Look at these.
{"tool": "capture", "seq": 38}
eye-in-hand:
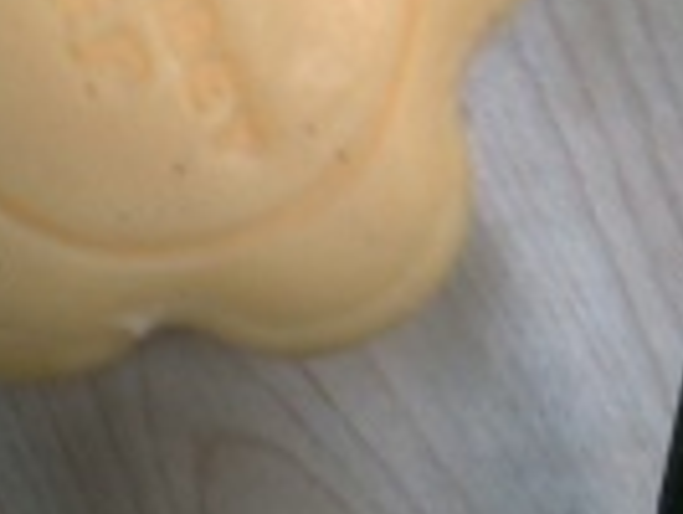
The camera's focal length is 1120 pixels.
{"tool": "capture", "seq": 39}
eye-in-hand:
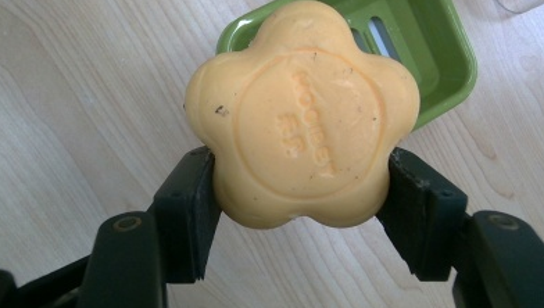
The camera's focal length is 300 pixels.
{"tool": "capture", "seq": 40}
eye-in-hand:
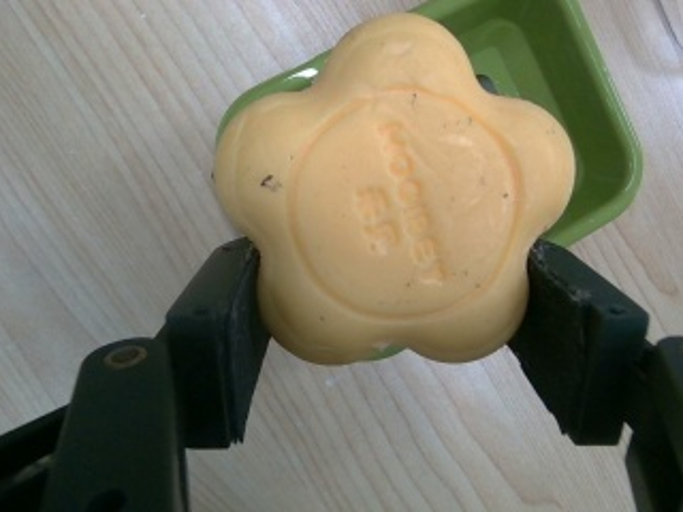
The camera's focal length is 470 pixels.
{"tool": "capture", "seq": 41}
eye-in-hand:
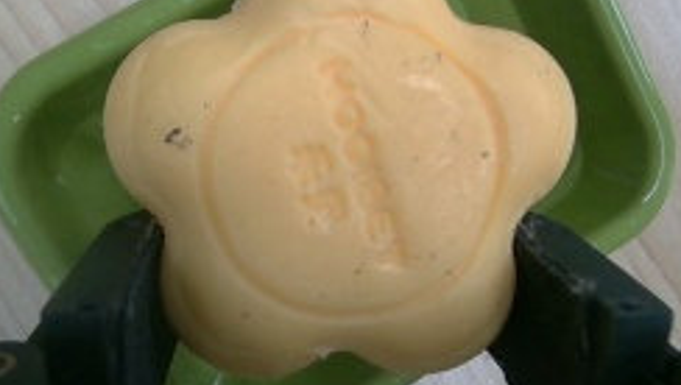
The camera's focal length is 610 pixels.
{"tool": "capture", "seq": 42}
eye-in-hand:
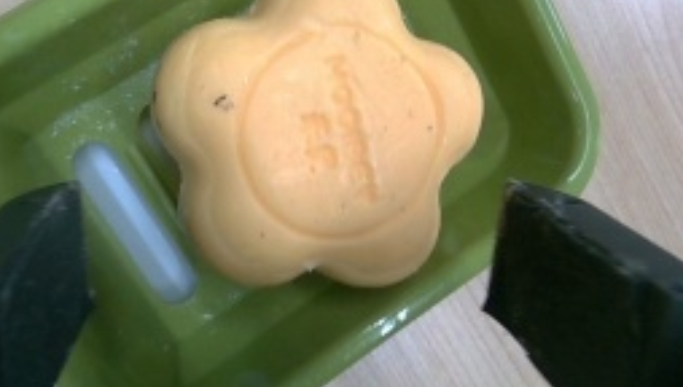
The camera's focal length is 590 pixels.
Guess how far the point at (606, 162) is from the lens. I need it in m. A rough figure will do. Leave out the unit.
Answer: 0.18
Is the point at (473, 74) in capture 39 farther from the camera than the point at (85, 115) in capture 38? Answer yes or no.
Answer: Yes.
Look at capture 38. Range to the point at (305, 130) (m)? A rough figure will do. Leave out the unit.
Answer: 0.08
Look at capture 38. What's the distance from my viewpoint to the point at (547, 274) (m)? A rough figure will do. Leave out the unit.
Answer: 0.13
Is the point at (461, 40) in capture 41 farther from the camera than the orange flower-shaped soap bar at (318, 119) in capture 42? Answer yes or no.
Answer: No.
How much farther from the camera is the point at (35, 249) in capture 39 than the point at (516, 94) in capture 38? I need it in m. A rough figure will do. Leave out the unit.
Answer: 0.04
